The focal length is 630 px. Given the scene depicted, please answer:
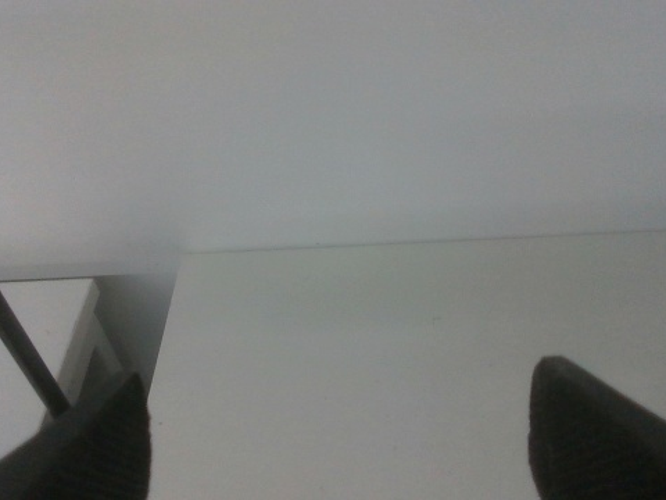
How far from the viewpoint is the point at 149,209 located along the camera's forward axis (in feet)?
2.35

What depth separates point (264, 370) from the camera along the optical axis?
630 mm

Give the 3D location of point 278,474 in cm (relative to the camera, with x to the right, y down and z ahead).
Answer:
(-4.8, 19.6, 54.8)

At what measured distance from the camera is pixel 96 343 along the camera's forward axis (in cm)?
74.5

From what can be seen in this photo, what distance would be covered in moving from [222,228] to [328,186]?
13.9 cm

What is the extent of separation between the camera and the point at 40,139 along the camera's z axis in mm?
656

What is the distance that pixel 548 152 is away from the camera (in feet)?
2.15

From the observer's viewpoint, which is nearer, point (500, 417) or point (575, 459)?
point (575, 459)

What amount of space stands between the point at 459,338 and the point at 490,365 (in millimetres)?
44

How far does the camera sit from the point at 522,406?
0.57m

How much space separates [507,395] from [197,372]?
0.30 m

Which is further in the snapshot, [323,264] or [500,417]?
[323,264]

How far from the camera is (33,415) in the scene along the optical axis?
24.14 inches

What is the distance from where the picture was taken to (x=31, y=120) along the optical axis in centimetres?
64.1

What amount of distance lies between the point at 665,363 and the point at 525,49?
32.1cm

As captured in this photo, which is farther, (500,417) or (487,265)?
(487,265)

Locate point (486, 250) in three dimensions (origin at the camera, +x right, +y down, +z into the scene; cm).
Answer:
(17.7, 0.1, 72.4)

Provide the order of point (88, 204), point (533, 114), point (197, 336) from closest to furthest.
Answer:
1. point (533, 114)
2. point (197, 336)
3. point (88, 204)

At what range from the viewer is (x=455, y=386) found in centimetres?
59.4

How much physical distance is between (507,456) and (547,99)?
0.34 meters

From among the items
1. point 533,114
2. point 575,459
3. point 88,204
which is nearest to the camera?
point 575,459

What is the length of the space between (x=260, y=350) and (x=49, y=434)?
56.3 centimetres

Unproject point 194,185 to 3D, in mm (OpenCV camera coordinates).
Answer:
(-152, -71, 693)
